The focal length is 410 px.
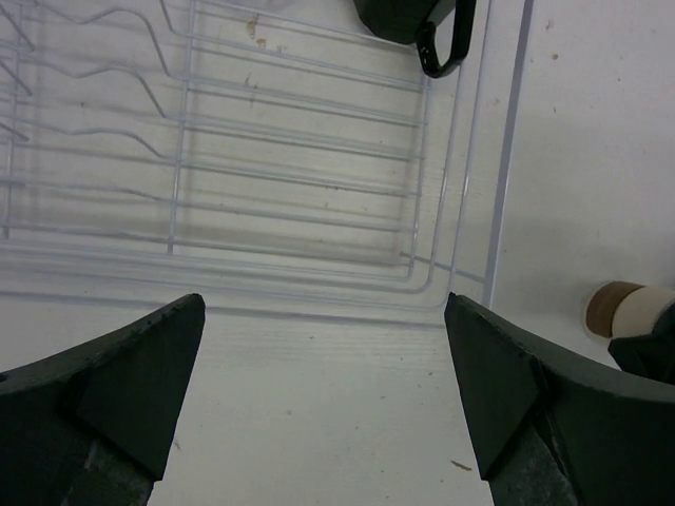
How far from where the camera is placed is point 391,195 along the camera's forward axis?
0.358 meters

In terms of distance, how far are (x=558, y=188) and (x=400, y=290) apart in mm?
180

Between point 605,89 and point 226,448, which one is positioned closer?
point 226,448

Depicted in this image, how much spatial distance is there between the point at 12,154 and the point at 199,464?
28.9 cm

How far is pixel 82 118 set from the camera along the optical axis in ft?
1.008

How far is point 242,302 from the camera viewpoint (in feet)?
1.135

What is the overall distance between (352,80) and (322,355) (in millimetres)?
236

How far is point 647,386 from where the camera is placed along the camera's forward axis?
68 mm

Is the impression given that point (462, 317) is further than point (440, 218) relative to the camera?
No

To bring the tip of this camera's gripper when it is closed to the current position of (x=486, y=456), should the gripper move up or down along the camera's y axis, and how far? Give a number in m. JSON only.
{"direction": "down", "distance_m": 0.028}

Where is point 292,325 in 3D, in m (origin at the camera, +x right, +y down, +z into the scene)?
(-0.045, 0.060, 0.356)

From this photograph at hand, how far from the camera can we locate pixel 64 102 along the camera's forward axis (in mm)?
304

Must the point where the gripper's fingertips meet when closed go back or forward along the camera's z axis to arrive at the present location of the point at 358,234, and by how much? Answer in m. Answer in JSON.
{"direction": "forward", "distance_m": 0.209}

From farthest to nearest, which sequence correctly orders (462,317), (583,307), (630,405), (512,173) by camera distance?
(583,307), (512,173), (462,317), (630,405)

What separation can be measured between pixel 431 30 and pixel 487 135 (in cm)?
10.5

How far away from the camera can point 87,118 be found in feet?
1.009

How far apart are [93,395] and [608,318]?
1.353ft

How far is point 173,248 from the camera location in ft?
1.084

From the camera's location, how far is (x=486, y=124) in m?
0.366

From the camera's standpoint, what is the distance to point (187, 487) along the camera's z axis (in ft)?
1.170

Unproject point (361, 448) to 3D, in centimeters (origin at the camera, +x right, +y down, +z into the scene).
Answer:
(1.6, 17.9, 38.1)

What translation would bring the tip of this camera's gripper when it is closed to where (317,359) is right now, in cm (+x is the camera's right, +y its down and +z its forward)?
(-1.5, 6.7, 21.5)

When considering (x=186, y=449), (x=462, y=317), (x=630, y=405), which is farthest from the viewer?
(x=186, y=449)

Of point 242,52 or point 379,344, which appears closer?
point 242,52

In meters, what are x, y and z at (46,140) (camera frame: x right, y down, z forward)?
(-0.223, -0.087, 0.305)

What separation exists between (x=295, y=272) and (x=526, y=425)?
28.1 cm

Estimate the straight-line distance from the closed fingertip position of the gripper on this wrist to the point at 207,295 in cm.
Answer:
21.9
